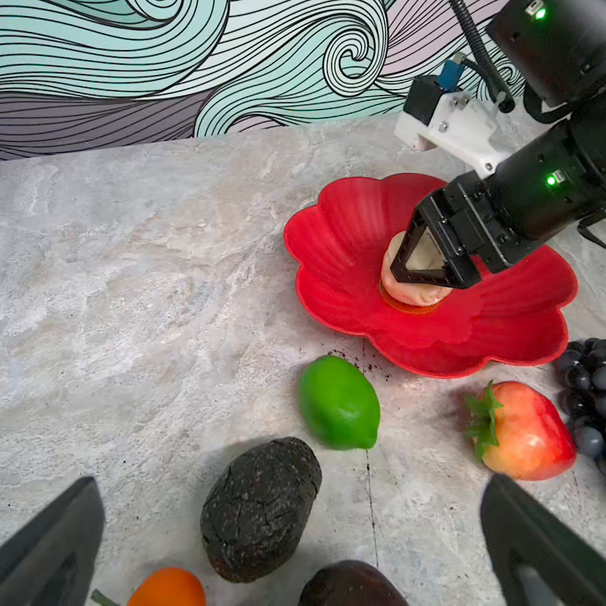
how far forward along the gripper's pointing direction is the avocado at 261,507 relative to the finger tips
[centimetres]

7.0 centimetres

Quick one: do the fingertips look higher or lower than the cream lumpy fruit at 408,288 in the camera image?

Lower

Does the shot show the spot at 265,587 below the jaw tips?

Yes

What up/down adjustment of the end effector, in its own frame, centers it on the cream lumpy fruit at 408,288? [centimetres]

8.3 centimetres down

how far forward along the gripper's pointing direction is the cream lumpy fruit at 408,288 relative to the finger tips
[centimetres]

23.7 centimetres

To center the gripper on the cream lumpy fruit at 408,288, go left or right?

Right

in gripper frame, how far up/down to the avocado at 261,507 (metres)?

0.110 metres down

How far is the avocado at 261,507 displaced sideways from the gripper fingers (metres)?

0.014 metres left

